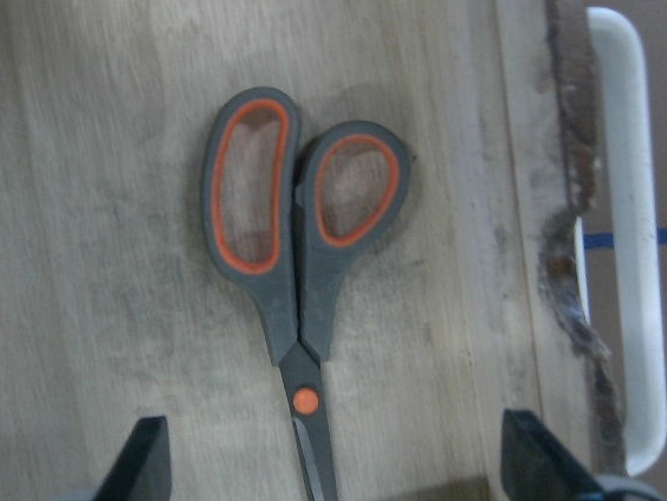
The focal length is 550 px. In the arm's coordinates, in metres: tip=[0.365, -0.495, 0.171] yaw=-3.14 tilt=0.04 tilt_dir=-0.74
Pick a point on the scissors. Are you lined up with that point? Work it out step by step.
Scissors: pixel (292, 283)
Where the gripper would land: (326, 361)
Gap right in the picture ≈ -0.013 m
Gap up in the picture ≈ 0.032 m
Picture right, in the arm's axes = (cos(yaw), sin(yaw)) = (cos(-3.14), sin(-3.14)) = (-1.000, -0.002)
Picture up, in the arm's axes = (-sin(yaw), cos(yaw)) = (0.002, -1.000)
Move = gap right · picture right + gap up · picture up = -0.013 · (-1.000, -0.002) + 0.032 · (0.002, -1.000) = (0.013, -0.032) m
New position = tip + move = (0.365, -0.495) + (0.013, -0.032) = (0.378, -0.527) m
Distance to move = √(0.013² + (-0.032)²) = 0.035 m
Lined up (within 0.02 m)? 0.035 ≥ 0.02, so no
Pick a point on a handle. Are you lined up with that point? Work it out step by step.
Handle: pixel (266, 277)
Where the gripper would land: (326, 361)
Gap right in the picture ≈ -0.023 m
Gap up in the picture ≈ 0.035 m
Picture right, in the arm's axes = (cos(yaw), sin(yaw)) = (cos(-3.14), sin(-3.14)) = (-1.000, -0.002)
Picture up, in the arm's axes = (-sin(yaw), cos(yaw)) = (0.002, -1.000)
Move = gap right · picture right + gap up · picture up = -0.023 · (-1.000, -0.002) + 0.035 · (0.002, -1.000) = (0.023, -0.035) m
New position = tip + move = (0.365, -0.495) + (0.023, -0.035) = (0.388, -0.530) m
Distance to move = √(0.023² + (-0.035)²) = 0.042 m
Lined up (within 0.02 m)? 0.042 ≥ 0.02, so no
